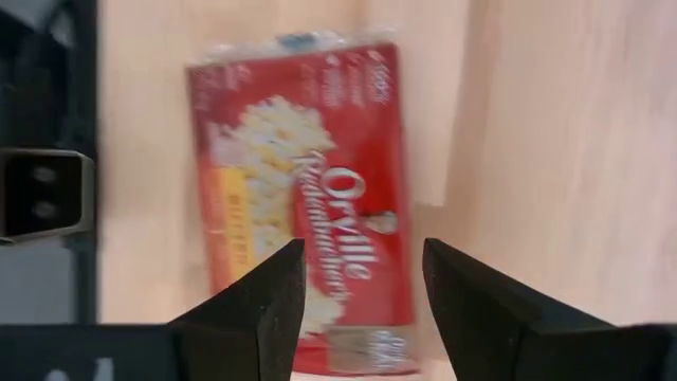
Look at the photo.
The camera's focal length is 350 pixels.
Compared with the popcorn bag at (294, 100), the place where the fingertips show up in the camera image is lower.
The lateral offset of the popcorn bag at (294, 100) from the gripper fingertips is 3 centimeters to the left.
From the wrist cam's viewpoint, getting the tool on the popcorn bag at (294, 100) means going up.
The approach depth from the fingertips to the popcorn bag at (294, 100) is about 6 centimeters.
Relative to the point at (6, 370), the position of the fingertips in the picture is higher.
